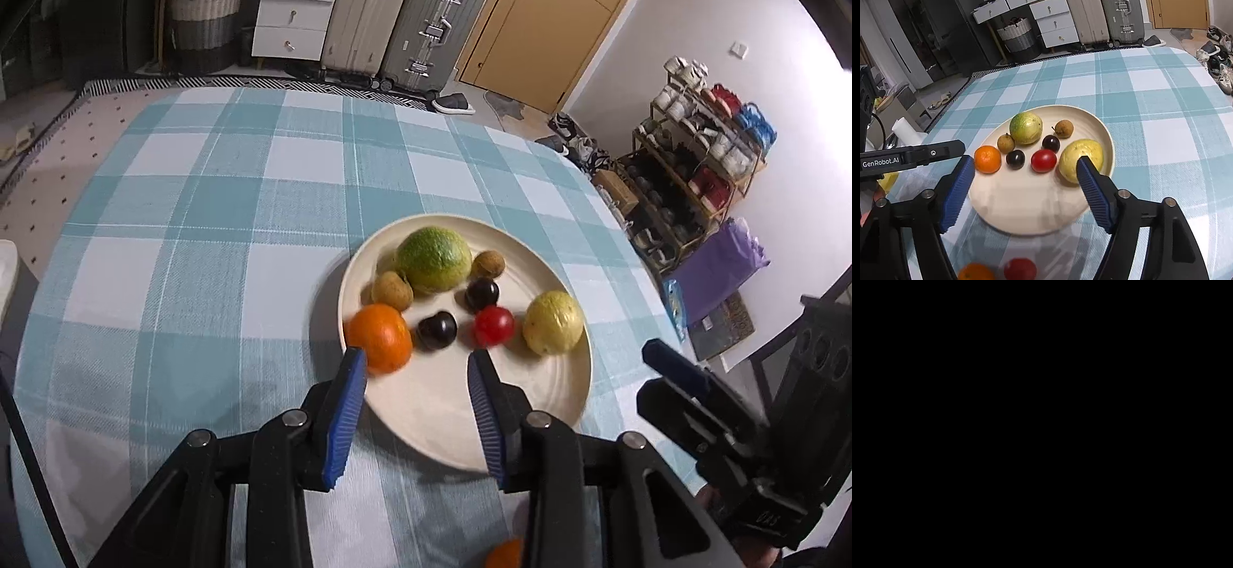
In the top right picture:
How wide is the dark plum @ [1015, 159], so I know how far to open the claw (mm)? 27 mm
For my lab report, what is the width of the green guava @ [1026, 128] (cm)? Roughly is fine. 5 cm
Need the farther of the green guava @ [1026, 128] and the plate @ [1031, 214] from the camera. the green guava
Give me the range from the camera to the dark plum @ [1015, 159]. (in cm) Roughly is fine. 24 cm
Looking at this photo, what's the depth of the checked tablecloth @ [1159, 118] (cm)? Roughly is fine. 21 cm
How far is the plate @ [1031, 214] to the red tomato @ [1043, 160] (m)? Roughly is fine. 0.07 m
